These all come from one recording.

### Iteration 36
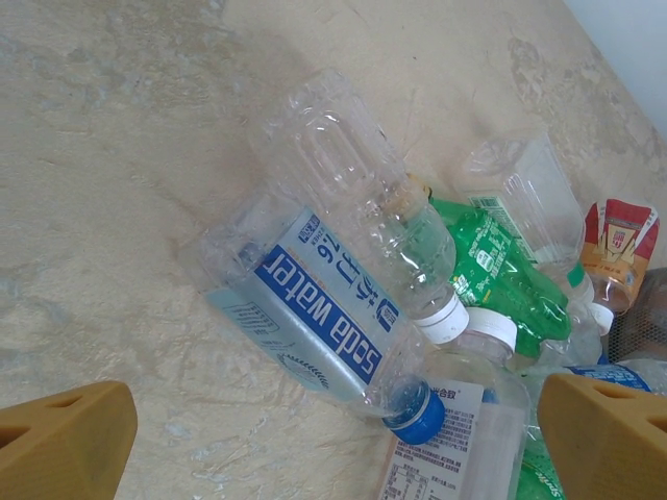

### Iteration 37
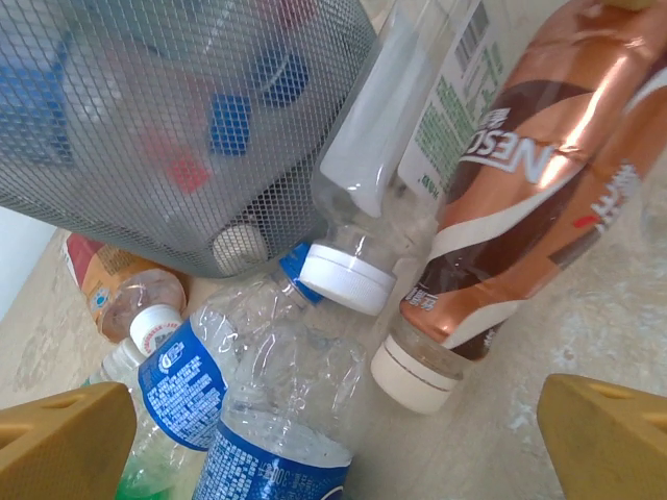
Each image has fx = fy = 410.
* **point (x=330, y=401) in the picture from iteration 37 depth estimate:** 6.9 inches
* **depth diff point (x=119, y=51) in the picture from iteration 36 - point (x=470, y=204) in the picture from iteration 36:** -3.5 inches
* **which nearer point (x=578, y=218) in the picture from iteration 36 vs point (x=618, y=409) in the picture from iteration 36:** Point (x=618, y=409) in the picture from iteration 36
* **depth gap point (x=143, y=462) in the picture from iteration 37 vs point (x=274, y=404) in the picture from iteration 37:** 2.5 inches
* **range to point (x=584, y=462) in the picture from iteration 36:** 3.0 inches
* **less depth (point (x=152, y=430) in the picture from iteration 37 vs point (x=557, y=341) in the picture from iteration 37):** Point (x=557, y=341) in the picture from iteration 37
